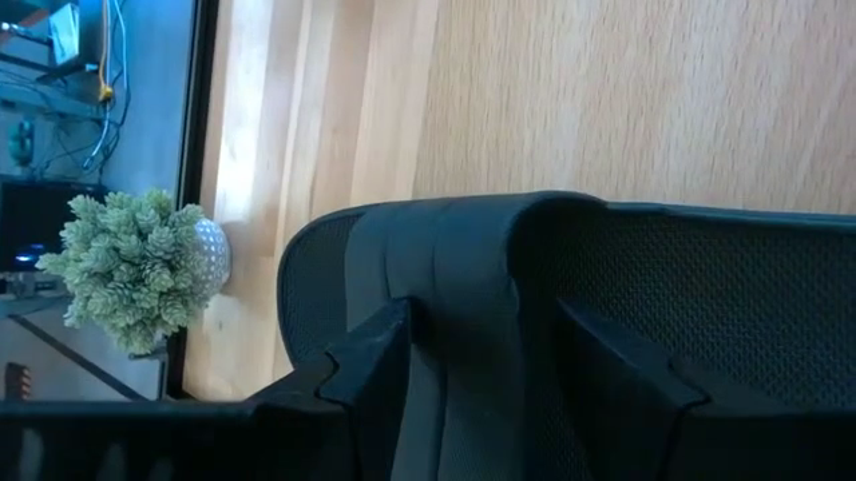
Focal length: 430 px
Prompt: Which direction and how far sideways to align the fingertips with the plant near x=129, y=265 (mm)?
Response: Just about 281 mm to the left.

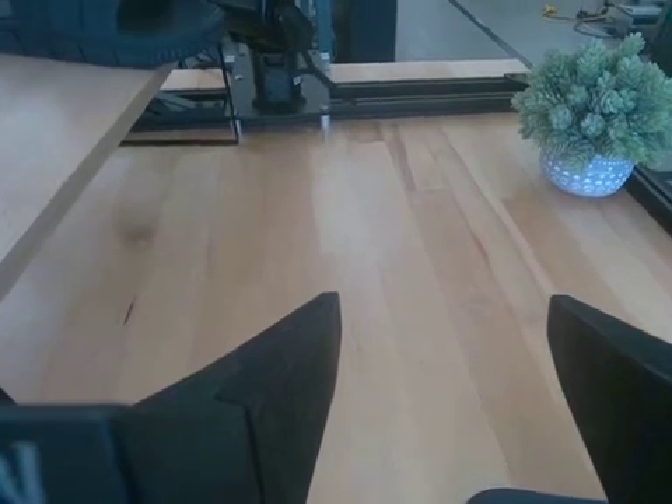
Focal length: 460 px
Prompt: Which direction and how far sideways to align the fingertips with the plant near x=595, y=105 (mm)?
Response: Just about 161 mm to the right.

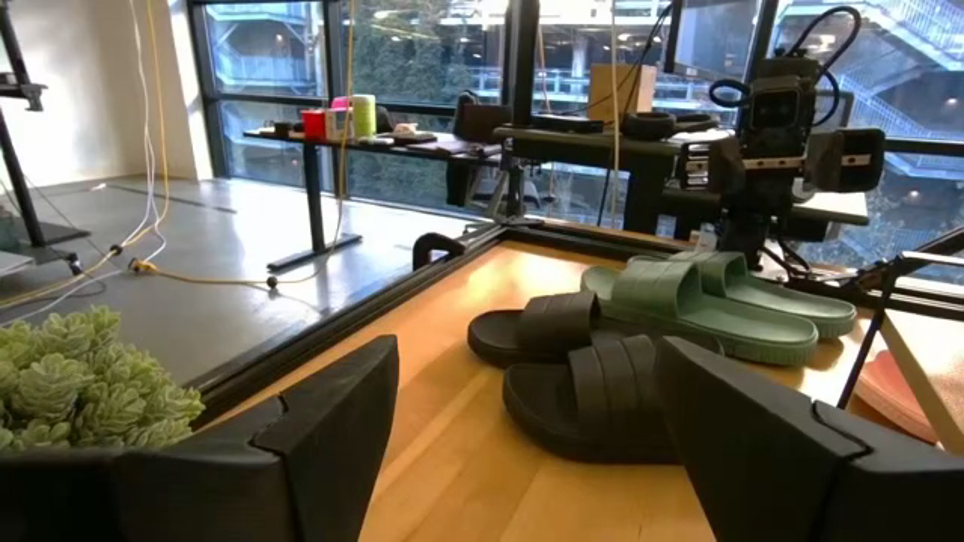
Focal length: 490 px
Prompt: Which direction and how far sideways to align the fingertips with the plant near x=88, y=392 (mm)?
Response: Just about 188 mm to the left.

